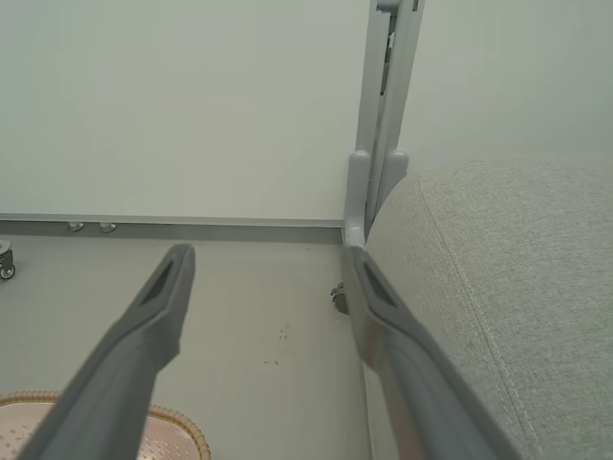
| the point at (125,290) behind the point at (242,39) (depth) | 11.6 centimeters |
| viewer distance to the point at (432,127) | 68.5 centimeters |
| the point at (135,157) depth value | 70.9 centimeters |
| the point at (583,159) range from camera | 41.8 centimeters |
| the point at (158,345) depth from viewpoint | 8.0 centimeters |
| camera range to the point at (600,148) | 70.7 centimeters |
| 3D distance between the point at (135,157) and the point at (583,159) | 69.7 centimeters |
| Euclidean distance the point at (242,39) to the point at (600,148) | 64.7 centimeters |
